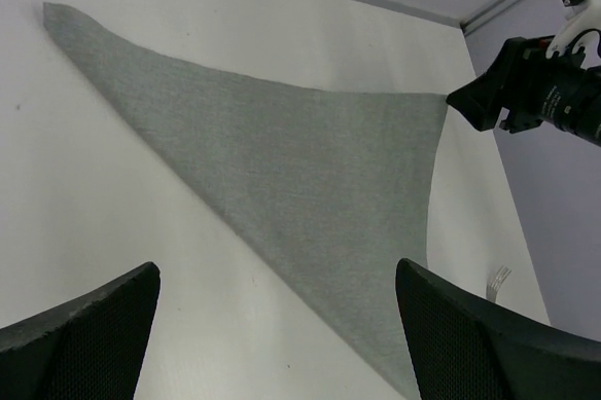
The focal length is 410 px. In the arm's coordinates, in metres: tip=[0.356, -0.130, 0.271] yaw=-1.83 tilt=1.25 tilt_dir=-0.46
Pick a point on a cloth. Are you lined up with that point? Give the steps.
Cloth: at (318, 176)
Where the gripper would land if lowered straight down: (131, 313)
Error right in the image ≈ 0.210 m
Error up in the image ≈ 0.176 m
Image right, in the arm's axes = (cos(yaw), sin(yaw)) = (cos(-1.83), sin(-1.83)) = (-0.256, -0.967)
Image up, in the arm's axes = (-sin(yaw), cos(yaw)) = (0.967, -0.256)
Move = error right · image right + error up · image up = 0.210 · (-0.256, -0.967) + 0.176 · (0.967, -0.256) = (0.116, -0.248) m
Target = tip + move = (0.356, -0.130) + (0.116, -0.248) = (0.472, -0.378) m
Distance to move = √(0.116² + (-0.248)²) = 0.274 m
Lined up (within 0.02 m)? 0.274 ≥ 0.02, so no
